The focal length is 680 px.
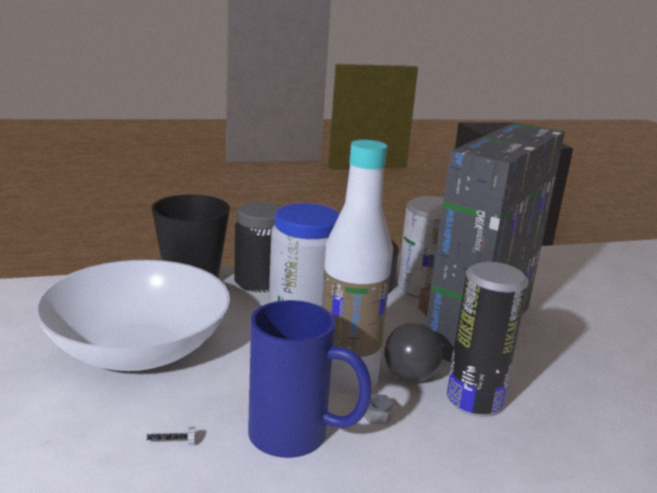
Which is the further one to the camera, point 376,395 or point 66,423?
point 376,395

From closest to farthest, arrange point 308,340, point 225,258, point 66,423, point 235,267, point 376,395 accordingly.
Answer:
1. point 308,340
2. point 66,423
3. point 376,395
4. point 235,267
5. point 225,258

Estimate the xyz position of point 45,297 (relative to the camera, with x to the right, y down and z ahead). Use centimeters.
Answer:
(-27.5, 4.9, 66.5)

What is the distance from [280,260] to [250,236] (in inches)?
3.91

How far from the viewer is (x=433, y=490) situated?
0.530 m

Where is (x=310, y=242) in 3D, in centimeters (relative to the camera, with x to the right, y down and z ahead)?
(-1.8, -0.4, 67.8)

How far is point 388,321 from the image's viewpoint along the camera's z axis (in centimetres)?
77.2

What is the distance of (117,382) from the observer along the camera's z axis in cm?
63.1

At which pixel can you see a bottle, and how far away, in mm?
(359,267), 588 mm

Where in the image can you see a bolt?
[173,436]

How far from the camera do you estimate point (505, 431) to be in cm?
60.3

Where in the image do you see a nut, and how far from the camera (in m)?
(379,409), 0.598 m

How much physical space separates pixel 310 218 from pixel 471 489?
0.297 m

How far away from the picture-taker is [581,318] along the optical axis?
0.811m

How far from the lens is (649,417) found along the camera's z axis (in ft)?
2.090

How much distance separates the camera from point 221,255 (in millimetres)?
811

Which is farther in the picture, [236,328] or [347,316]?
[236,328]

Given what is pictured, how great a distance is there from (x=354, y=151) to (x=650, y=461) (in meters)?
0.363

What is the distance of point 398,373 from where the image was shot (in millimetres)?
647

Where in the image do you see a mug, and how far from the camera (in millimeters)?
[296,378], 523 millimeters

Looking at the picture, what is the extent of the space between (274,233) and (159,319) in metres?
0.159
